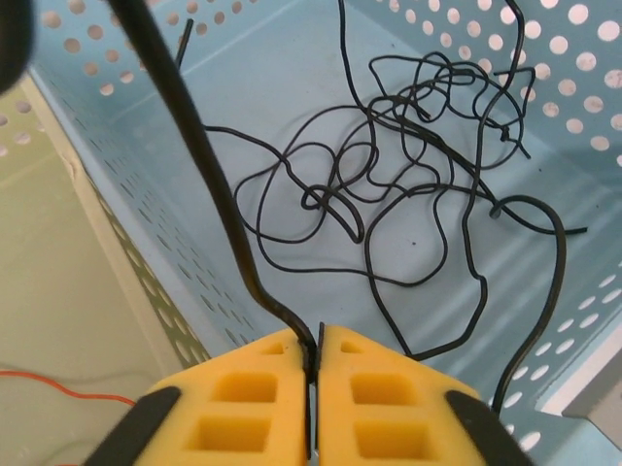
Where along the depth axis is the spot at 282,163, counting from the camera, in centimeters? Close to 22.1 centimeters.
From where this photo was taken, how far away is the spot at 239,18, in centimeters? Estimated at 25.4 centimeters.
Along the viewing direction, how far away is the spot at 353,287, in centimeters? Somewhere near 18.9 centimeters.
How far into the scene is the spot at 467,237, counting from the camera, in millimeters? That's 191 millimeters.
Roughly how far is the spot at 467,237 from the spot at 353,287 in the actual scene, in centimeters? approx 6.4 centimeters
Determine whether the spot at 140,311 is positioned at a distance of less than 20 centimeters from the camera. yes
